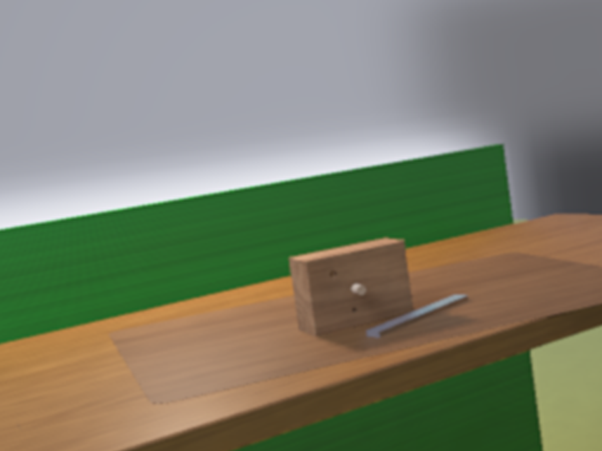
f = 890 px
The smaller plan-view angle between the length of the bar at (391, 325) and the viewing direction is 45 deg.
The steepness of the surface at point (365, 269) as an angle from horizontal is 90 deg.
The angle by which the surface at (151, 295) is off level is 90 deg.
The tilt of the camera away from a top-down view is 84 deg.
